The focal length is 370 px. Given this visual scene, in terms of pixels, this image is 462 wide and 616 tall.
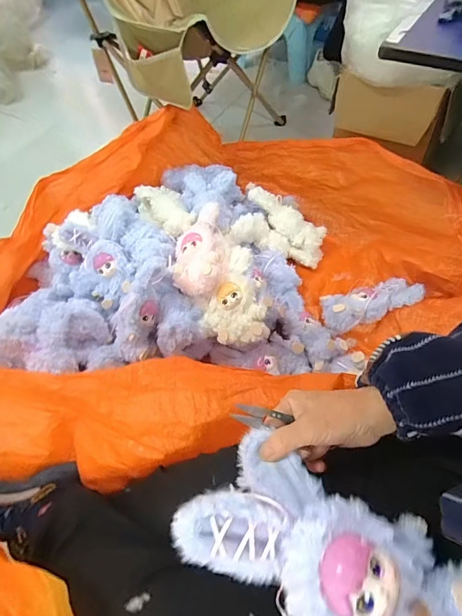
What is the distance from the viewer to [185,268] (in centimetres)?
76.1

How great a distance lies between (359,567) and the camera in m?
0.263

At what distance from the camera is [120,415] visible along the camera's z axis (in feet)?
1.641

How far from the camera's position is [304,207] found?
3.630ft

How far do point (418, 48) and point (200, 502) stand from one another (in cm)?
59.4

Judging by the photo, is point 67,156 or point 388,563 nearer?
point 388,563

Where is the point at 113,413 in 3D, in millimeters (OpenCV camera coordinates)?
(-157, 141, 500)

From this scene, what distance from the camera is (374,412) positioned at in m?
0.325

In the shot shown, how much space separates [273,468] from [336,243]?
83.0cm

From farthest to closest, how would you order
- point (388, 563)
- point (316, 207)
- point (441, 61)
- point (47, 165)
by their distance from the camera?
point (47, 165) → point (316, 207) → point (441, 61) → point (388, 563)

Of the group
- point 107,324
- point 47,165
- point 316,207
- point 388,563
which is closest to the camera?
point 388,563

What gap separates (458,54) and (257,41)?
916 millimetres

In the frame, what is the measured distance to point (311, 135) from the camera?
4.531 ft

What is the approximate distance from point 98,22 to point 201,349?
914mm

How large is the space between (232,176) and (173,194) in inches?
6.61

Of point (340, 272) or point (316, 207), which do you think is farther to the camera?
point (316, 207)

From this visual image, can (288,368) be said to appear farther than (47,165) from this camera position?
No

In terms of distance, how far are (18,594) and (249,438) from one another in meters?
0.273

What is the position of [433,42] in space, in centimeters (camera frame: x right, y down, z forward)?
(26.9, -35.3, 49.8)

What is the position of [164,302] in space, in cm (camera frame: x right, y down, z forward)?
(-13.8, -1.2, 77.2)

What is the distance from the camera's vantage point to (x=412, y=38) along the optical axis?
1.660 feet

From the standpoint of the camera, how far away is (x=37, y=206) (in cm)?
102.4

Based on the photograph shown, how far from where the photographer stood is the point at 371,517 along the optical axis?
0.293 metres
